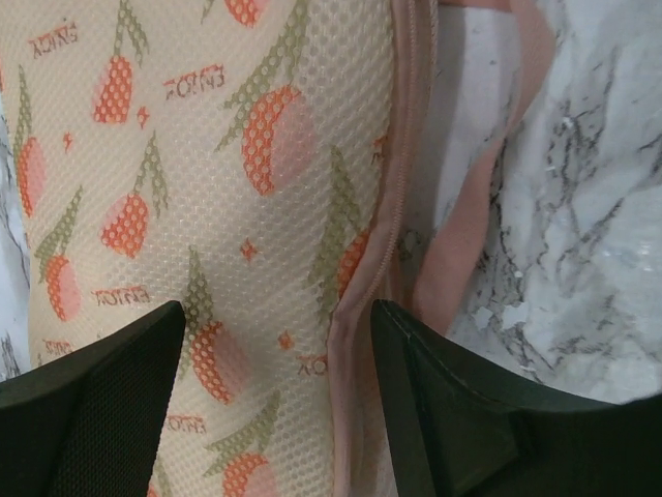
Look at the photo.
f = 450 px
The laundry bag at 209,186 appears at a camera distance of 13cm.
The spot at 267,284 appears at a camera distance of 14cm.
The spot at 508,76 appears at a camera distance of 15cm.
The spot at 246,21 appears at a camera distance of 12cm.
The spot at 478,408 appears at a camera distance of 7cm.
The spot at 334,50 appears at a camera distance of 11cm.
